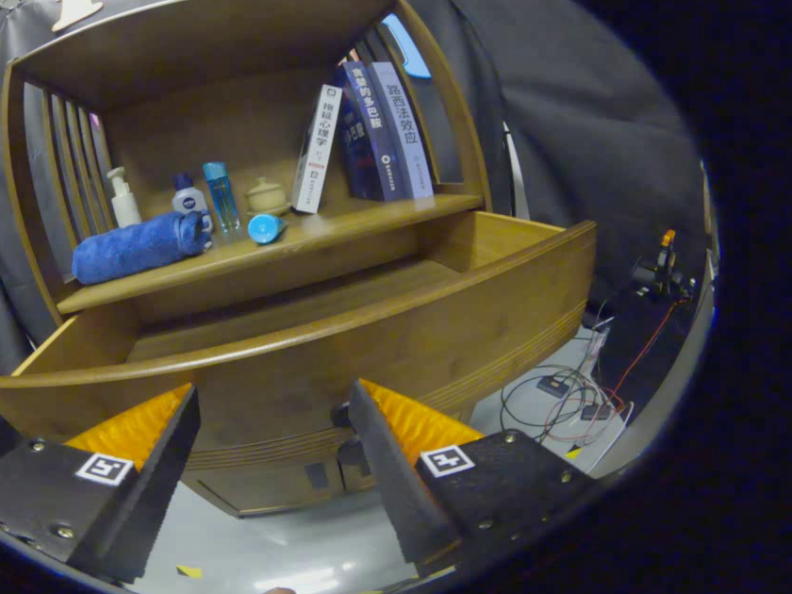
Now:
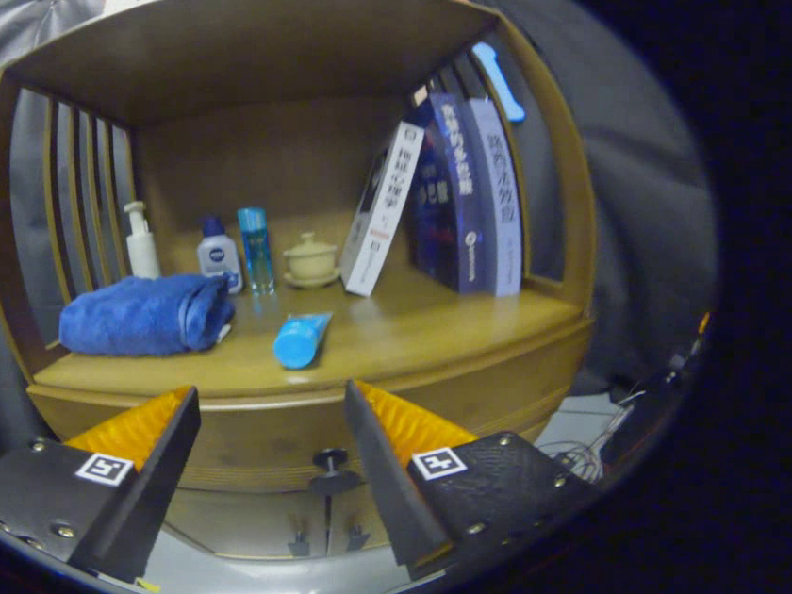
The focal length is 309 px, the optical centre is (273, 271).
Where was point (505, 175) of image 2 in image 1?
[404, 111]
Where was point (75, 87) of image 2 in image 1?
[63, 79]
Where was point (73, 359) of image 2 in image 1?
[87, 289]
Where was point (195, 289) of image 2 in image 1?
[181, 216]
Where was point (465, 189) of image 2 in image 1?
[375, 125]
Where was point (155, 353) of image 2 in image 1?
[157, 264]
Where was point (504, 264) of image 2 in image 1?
[415, 174]
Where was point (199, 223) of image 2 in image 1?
[170, 181]
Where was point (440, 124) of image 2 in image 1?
[352, 82]
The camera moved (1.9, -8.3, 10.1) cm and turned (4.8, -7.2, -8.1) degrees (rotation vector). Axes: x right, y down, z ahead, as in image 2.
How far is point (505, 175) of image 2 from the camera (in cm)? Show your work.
Match in image 1: (404, 111)
Lens distortion: too large to triangulate
Depth ≈ 24.4 cm
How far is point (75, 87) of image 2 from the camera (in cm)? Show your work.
Match in image 1: (63, 79)
Lens distortion: too large to triangulate
Depth ≈ 27.0 cm
